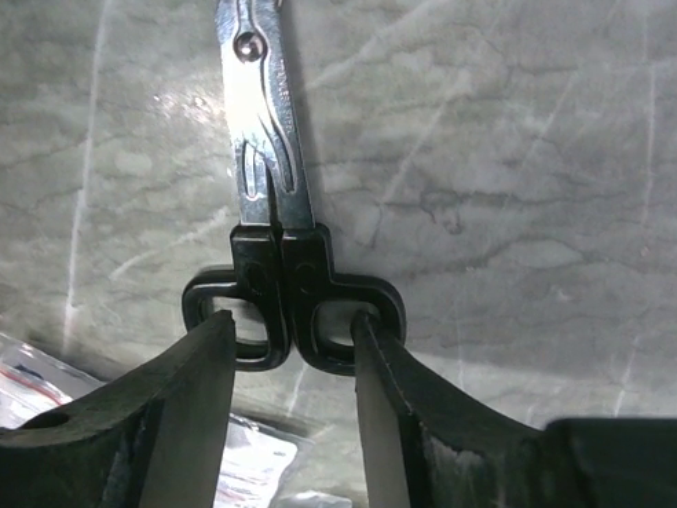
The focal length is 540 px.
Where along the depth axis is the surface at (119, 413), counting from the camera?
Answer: 7.7 cm
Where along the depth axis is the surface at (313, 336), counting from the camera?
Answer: 15.0 cm
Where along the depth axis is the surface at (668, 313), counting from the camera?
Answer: 13.4 cm
